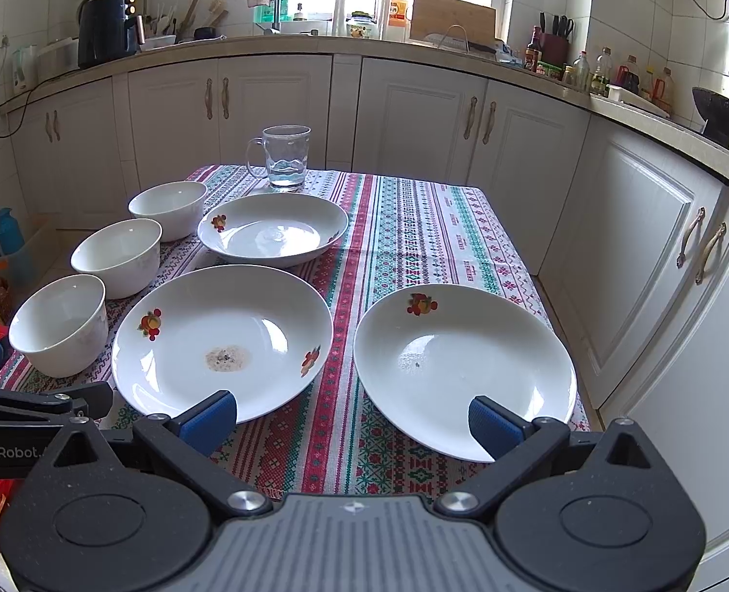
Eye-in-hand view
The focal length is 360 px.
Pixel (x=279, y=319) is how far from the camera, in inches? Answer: 12.4 inches.
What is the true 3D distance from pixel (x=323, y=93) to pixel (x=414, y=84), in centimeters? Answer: 27.9 centimeters.
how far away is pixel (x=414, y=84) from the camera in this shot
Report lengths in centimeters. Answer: 95.4 centimeters.
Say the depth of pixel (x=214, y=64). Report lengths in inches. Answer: 36.0 inches.
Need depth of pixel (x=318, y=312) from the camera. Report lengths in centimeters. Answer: 29.8 centimeters.
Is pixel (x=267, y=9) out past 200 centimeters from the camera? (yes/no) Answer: No.
